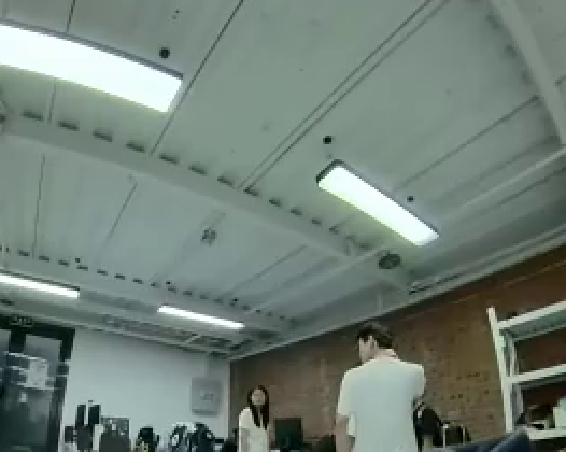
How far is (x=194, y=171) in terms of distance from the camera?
7.810ft

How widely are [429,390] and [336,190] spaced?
248.4 cm

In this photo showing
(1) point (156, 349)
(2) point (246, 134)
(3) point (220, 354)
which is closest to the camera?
(2) point (246, 134)

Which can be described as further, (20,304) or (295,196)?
(20,304)

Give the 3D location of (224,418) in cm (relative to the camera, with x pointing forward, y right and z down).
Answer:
(452.8, -76.2, 304.2)

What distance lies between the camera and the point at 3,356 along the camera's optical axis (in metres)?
3.17

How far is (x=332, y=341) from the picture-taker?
435.1cm

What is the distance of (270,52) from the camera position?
5.885ft

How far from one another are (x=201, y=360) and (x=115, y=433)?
2912mm

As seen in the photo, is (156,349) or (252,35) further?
(156,349)

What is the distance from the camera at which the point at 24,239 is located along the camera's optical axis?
2638 mm

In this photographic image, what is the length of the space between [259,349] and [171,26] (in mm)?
4586

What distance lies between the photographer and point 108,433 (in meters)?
1.88

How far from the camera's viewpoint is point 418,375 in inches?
67.28

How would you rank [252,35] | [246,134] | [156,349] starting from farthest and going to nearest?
[156,349] → [246,134] → [252,35]

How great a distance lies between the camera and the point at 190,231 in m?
3.00

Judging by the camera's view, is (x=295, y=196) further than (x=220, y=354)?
No

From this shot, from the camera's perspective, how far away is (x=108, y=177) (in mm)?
2278

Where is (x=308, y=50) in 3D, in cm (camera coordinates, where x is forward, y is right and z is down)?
(181.9, 18.0, -94.6)

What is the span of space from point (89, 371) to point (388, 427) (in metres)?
4.04

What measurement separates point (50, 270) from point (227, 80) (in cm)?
281.7

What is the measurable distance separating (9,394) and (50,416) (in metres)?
0.71

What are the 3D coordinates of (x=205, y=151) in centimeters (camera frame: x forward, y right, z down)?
(226.2, -50.9, -52.8)
